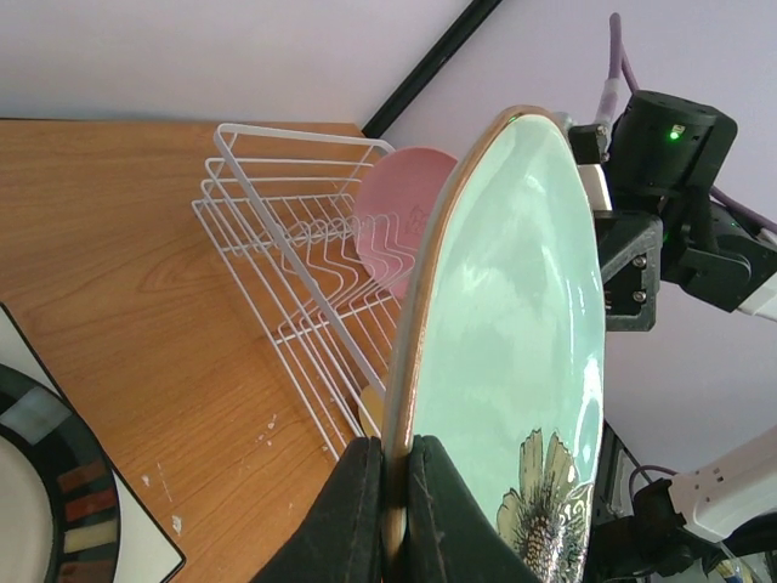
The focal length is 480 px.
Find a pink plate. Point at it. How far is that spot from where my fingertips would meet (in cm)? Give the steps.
Where the fingertips would meet: at (391, 466), depth ≈ 9.5 cm
Pink plate: at (401, 188), depth ≈ 61.9 cm
Forward = object depth − fingertip depth = 61.9 − 9.5 = 52.4 cm
Right of the fingertips ≈ 2.0 cm
Down from the fingertips ≈ -17.0 cm
Distance = √(forward² + right² + down²) = √(52.4² + 2.0² + (-17.0)²) = 55.1 cm
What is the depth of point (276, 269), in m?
0.54
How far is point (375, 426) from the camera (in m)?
0.47
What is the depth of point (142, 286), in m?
0.42
